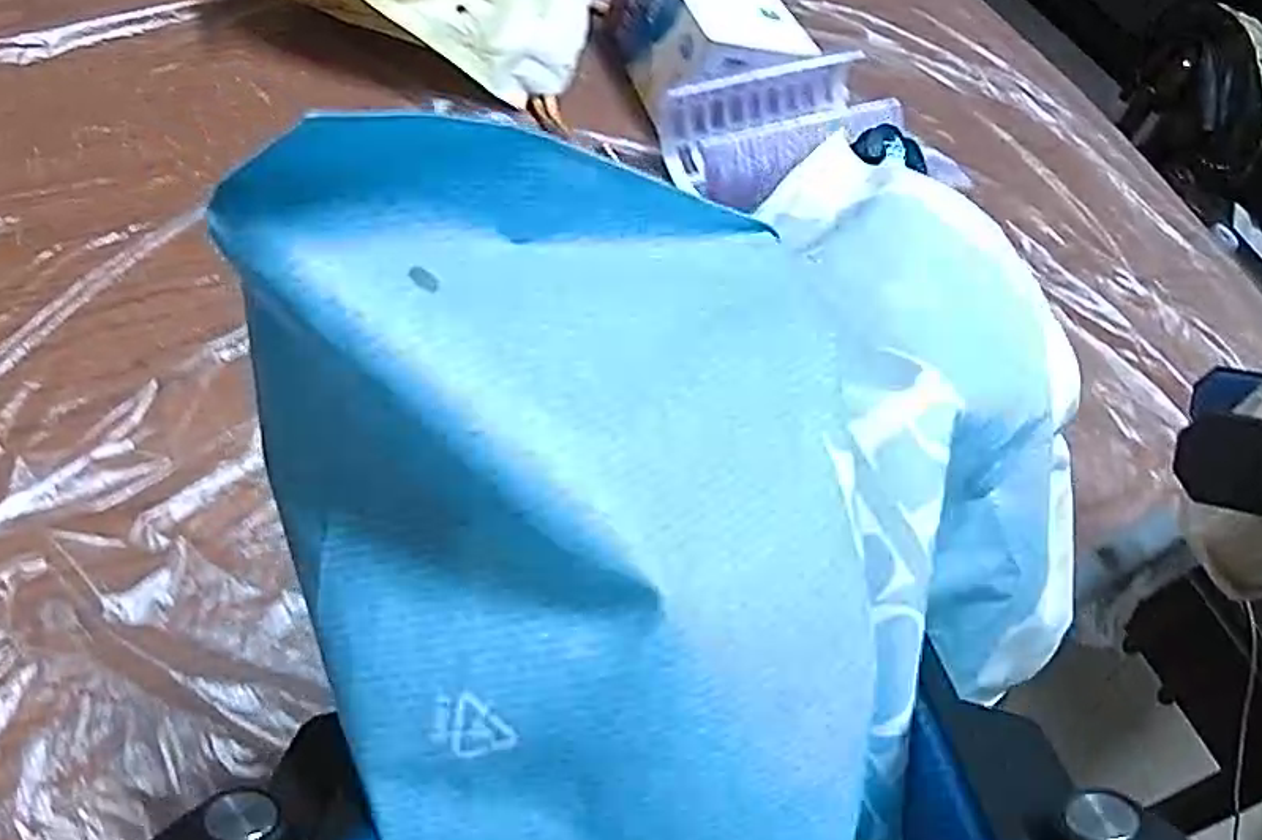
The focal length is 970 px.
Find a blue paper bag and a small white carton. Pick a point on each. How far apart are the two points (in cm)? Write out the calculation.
Blue paper bag: at (556, 446), depth ≈ 6.6 cm
Small white carton: at (687, 18), depth ≈ 30.2 cm
Offset in the image plane ≈ 13.1 cm
Depth offset = 30.2 - 6.6 = 23.6 cm
Straight-line distance = √(offset in the image plane² + depth offset²) = √(13.1² + 23.6²) = 27.0 cm
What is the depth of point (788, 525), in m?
0.076
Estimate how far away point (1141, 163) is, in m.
0.489
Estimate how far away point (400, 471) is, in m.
0.064
